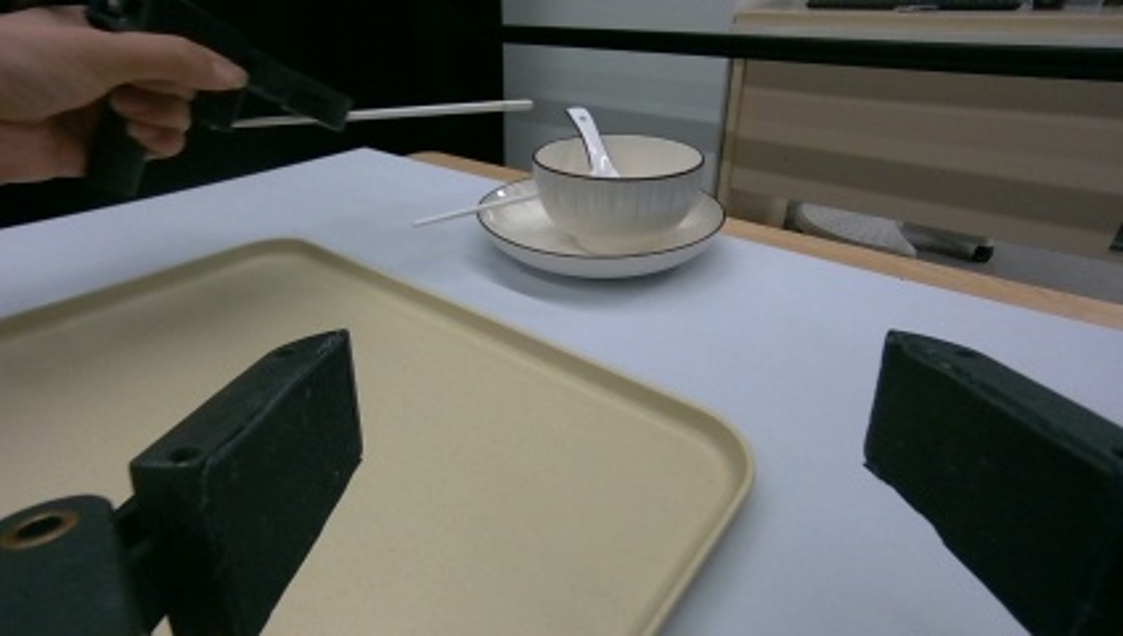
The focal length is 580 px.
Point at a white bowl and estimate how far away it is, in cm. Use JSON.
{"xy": [618, 213], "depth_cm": 35.4}
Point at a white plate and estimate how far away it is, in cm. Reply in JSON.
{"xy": [560, 255], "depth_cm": 35.2}
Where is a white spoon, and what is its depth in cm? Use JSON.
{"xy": [584, 120], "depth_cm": 43.1}
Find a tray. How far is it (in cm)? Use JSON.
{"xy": [544, 496], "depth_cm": 21.9}
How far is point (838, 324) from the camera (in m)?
0.331
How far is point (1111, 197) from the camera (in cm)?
106.9
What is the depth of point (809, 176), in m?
1.359
